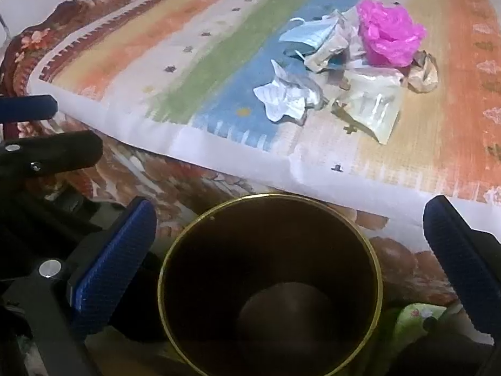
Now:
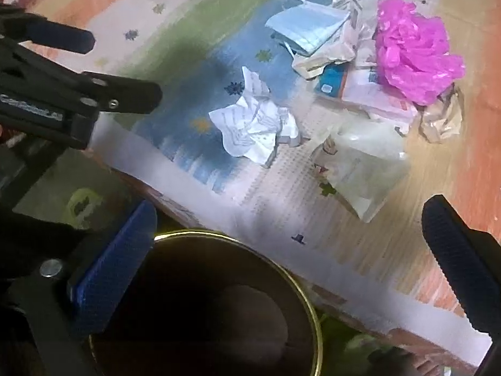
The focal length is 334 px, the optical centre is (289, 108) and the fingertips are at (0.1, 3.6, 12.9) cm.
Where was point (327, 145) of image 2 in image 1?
[342, 105]
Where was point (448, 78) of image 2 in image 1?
[416, 40]
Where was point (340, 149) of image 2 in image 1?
[353, 101]
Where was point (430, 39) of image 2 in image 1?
[396, 18]
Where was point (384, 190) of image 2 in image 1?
[393, 119]
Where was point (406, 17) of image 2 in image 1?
[377, 8]
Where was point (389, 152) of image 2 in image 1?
[392, 91]
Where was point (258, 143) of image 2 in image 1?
[292, 107]
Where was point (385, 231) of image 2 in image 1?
[401, 149]
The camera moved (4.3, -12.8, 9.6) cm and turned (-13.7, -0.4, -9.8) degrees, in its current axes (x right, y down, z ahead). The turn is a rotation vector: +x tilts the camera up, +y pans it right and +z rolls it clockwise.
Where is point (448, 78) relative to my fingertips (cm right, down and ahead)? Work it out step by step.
Match in image 1: (416, 40)
Lens distortion: noticeable, but triangulation still works here
Without the rotation = (416, 40) rotated by (13.7, 0.4, 9.8) degrees = (446, -23)
Disparity in y = -23 − 78 = -101 px
Pixels from centre = -23 − 108 = -131 px
Depth = (focal length × move down − pixels from centre × move ahead) / disparity = (334 × (-12.8) − (-131) × 9.6) / (-101) = (-4275.2 − (-1257.6)) / (-101) = -3017.6 / (-101) = 29.9 cm
Right of the camera ≈ 15.6 cm
Down from the camera ≈ -2.9 cm
From the fingertips = (right, down, depth) − fingertips = (15.6, -2.9, 29.9) − (0.1, 3.6, 12.9) = (15.5, -6.5, 17.0) cm
If I closed now, would that point be between the fingertips? no
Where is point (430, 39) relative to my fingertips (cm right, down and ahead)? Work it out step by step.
Match in image 1: (396, 18)
Lens distortion: noticeable, but triangulation still works here
Without the rotation = (396, 18) rotated by (13.7, 0.4, 9.8) degrees = (431, -53)
Disparity in y = -53 − 39 = -92 px
Pixels from centre = -53 − 108 = -161 px
Depth = (focal length × move down − pixels from centre × move ahead) / disparity = (334 × (-12.8) − (-161) × 9.6) / (-92) = (-4275.2 − (-1545.6)) / (-92) = -2729.6 / (-92) = 29.7 cm
Right of the camera ≈ 13.7 cm
Down from the camera ≈ -6.6 cm
From the fingertips = (right, down, depth) − fingertips = (13.7, -6.6, 29.7) − (0.1, 3.6, 12.9) = (13.6, -10.2, 16.8) cm
If I closed now, would that point be between the fingertips? no
